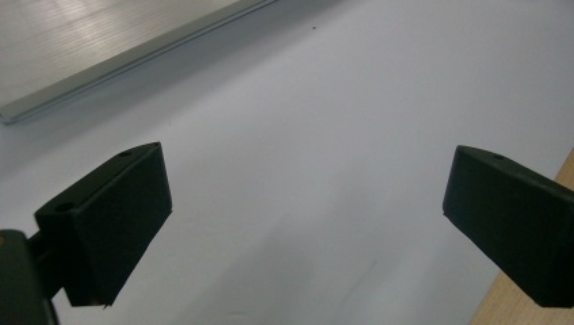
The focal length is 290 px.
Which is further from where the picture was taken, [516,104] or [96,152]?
[516,104]

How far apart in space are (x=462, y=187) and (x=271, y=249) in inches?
3.57

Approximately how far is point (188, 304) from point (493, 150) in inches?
7.68

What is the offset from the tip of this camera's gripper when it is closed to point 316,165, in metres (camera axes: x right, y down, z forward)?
(0.007, 0.000, 0.063)

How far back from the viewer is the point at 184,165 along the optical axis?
0.567 feet

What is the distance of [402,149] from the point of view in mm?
182

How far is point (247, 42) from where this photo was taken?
24.4 cm

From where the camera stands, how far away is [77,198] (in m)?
0.06

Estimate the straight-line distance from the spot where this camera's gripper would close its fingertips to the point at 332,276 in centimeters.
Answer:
5.9

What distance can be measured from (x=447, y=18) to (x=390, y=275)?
0.25m

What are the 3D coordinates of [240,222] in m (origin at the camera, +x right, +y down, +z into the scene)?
(-0.024, 0.031, 0.153)

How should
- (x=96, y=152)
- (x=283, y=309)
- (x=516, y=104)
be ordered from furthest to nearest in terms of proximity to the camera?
(x=516, y=104)
(x=96, y=152)
(x=283, y=309)

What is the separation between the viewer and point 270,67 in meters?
0.23

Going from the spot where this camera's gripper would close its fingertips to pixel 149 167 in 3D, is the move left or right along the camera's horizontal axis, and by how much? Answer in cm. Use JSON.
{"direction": "left", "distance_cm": 4.9}

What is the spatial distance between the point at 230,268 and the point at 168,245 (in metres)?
0.03

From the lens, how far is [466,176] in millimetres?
86

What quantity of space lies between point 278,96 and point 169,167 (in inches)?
3.42

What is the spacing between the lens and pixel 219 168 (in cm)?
17.2

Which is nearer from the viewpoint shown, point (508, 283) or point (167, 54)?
point (508, 283)

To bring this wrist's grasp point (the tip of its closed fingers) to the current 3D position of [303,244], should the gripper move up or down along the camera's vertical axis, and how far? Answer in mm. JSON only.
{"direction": "down", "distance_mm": 39}

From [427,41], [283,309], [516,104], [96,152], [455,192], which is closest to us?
[455,192]

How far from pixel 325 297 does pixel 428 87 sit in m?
0.17

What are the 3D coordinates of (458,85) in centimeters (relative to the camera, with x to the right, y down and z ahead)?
(12.8, -5.7, 21.8)

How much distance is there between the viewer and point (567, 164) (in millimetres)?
180

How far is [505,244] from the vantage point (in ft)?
0.24

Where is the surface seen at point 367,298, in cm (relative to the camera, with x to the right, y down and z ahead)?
(3.7, 6.2, 13.3)

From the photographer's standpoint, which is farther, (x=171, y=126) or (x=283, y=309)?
(x=171, y=126)
